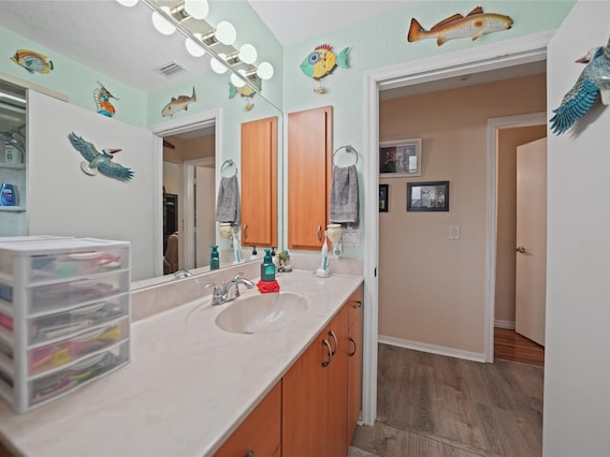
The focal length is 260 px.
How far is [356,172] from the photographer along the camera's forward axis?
1518 millimetres

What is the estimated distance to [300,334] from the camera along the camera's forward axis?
0.77m

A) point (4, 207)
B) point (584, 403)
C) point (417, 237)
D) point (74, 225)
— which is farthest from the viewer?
point (417, 237)

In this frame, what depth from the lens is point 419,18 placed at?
1399 millimetres

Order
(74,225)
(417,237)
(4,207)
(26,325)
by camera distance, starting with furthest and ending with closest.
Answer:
(417,237) > (74,225) > (4,207) > (26,325)

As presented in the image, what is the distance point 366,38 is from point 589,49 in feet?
3.33

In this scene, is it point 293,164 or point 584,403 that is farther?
point 293,164

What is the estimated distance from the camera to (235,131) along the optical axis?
1.43m

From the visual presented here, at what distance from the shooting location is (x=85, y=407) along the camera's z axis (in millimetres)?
472

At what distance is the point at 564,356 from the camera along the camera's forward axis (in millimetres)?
1049

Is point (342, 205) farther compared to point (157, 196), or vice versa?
point (342, 205)

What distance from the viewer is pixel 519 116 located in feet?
6.84

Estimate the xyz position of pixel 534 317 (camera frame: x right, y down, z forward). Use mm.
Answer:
(2168, 838, 2427)

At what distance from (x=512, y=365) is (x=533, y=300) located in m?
0.73

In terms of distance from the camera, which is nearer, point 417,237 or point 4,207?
point 4,207

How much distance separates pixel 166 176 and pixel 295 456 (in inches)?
39.5

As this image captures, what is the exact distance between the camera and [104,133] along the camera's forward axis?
791 millimetres

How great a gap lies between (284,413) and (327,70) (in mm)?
1756

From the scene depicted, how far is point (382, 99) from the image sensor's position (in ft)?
7.86

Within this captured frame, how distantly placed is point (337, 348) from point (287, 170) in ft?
3.83

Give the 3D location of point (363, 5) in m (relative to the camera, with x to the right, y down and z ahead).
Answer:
(0.33, -1.24, 1.43)

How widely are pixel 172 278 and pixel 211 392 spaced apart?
2.04 ft

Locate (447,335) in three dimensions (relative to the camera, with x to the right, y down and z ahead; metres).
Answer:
(1.27, 0.95, 2.30)
